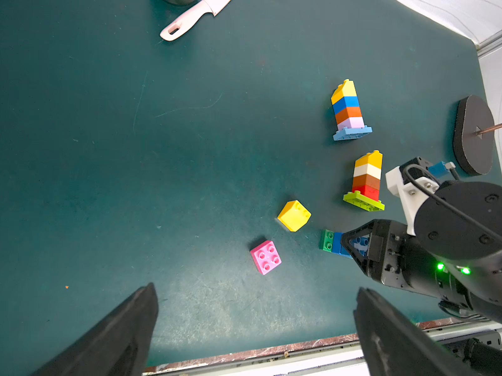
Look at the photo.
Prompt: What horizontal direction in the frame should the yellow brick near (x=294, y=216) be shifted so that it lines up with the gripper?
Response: left

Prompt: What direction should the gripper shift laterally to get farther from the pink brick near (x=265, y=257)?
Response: left

